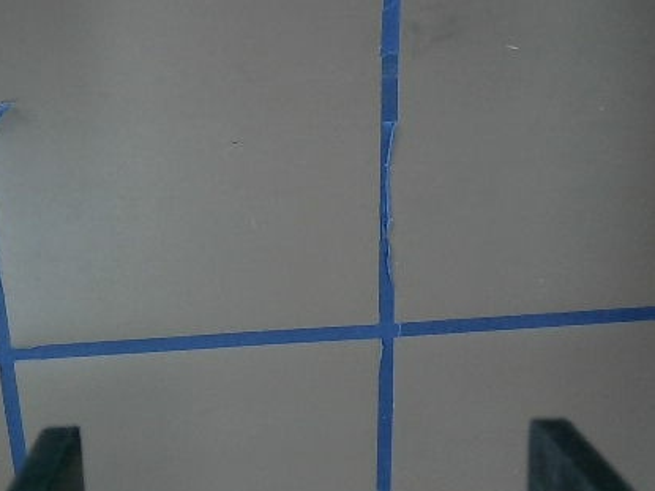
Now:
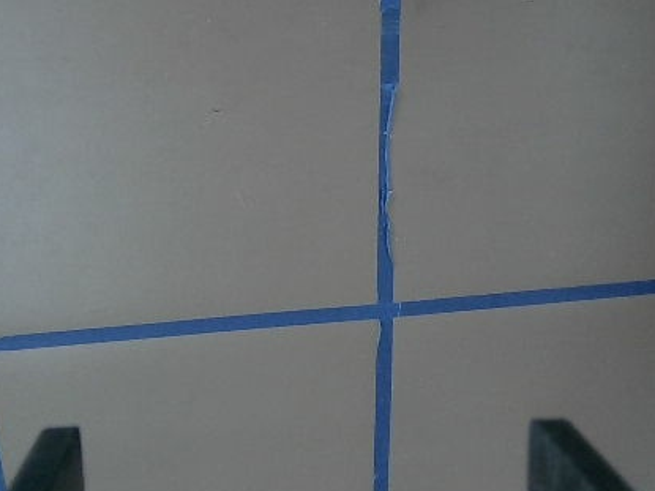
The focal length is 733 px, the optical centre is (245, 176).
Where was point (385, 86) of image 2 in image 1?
[385, 123]
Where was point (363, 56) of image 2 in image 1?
[366, 96]
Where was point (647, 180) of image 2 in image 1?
[629, 213]
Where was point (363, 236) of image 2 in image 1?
[366, 259]
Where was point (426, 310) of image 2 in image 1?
[425, 331]
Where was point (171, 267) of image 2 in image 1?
[190, 285]
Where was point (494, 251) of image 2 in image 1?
[488, 277]
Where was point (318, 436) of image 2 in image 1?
[323, 450]
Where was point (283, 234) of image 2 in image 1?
[292, 256]
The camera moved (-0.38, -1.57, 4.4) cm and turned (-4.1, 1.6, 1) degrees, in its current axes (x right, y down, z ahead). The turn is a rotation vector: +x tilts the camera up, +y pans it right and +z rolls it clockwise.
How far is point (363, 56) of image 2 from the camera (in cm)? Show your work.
Same point in image 1: (366, 96)
Lens distortion: small
With the camera's turn undone = (366, 96) rotated by (4.1, -1.6, -1) degrees = (344, 41)
Shift in x = 344 - 363 = -19 px
Pixels from centre = 344 - 245 = 99 px
Depth = (focal length × move right - pixels from centre × move ahead) / shift = (733 × (-0.38) - 99 × 4.4) / (-19) = (-278.54 - 435.6) / (-19) = -714.14 / (-19) = 37.6 cm
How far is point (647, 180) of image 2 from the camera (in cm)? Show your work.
Same point in image 1: (629, 213)
Lens distortion: small
With the camera's turn undone = (629, 213) rotated by (4.1, -1.6, -1) degrees = (603, 154)
Shift in x = 603 - 647 = -44 px
Pixels from centre = 603 - 245 = 358 px
Depth = (focal length × move right - pixels from centre × move ahead) / shift = (733 × (-0.38) - 358 × 4.4) / (-44) = (-278.54 - 1575.2) / (-44) = -1853.74 / (-44) = 42.1 cm
